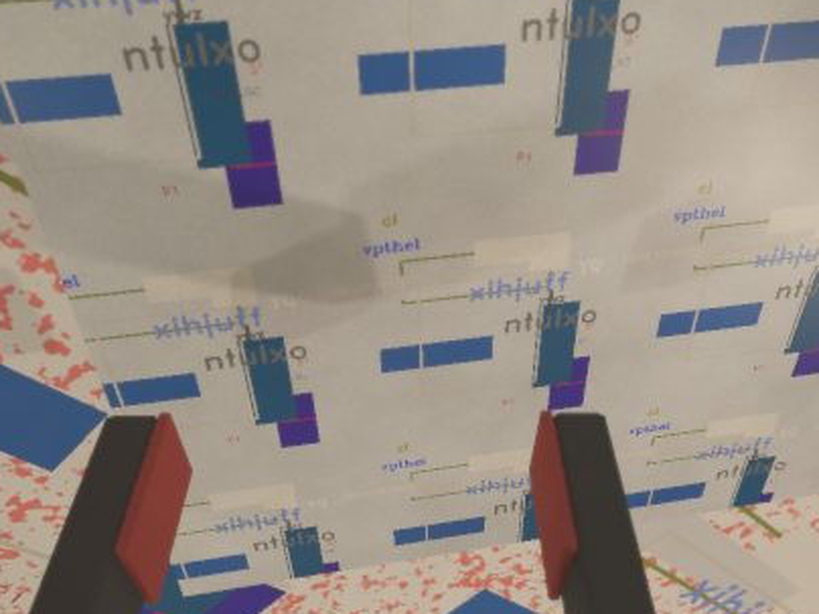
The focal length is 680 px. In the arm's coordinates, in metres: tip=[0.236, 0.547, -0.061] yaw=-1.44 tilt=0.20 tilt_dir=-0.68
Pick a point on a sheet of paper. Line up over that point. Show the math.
Sheet of paper: at (467, 69)
Spot straight below the gripper: (347, 335)
Error right in the picture ~ 0.026 m
Error up in the picture ~ 0.060 m
Picture right, in the arm's axes = (cos(yaw), sin(yaw)) = (cos(-1.44), sin(-1.44)) = (0.130, -0.991)
Picture up, in the arm's axes = (-sin(yaw), cos(yaw)) = (0.991, 0.130)
Move = error right * picture right + error up * picture up = 0.026 * (0.130, -0.991) + 0.060 * (0.991, 0.130) = (0.063, -0.018) m
Goal = tip + move = (0.236, 0.547) + (0.063, -0.018) = (0.299, 0.529) m
Distance to move = sqrt(0.063**2 + (-0.018)**2) = 0.066 m
Already lined up (within 0.02 m)? 0.066 >= 0.02, so no
